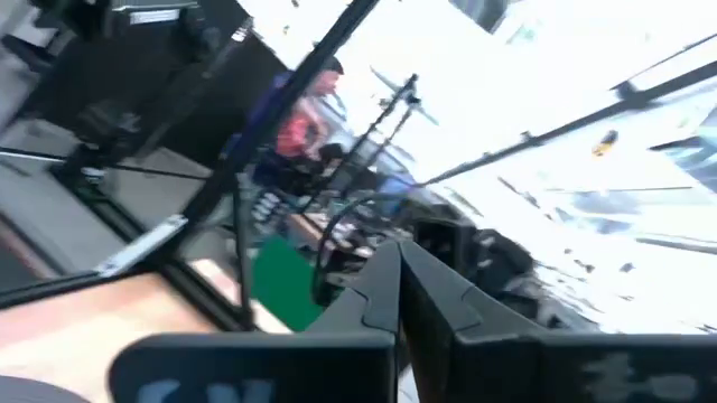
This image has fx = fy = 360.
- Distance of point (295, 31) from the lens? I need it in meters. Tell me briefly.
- From the viewpoint of this photo, point (295, 31) is 3.12 m away.
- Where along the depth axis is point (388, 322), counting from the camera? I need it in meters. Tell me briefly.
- The camera is separated from point (388, 322) by 0.06 m.
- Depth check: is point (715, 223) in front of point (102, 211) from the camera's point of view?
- no
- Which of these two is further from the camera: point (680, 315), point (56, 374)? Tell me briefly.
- Of point (680, 315) and point (56, 374), the one farther from the camera is point (680, 315).
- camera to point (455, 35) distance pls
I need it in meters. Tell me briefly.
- Point (455, 35) is at a depth of 3.48 m.
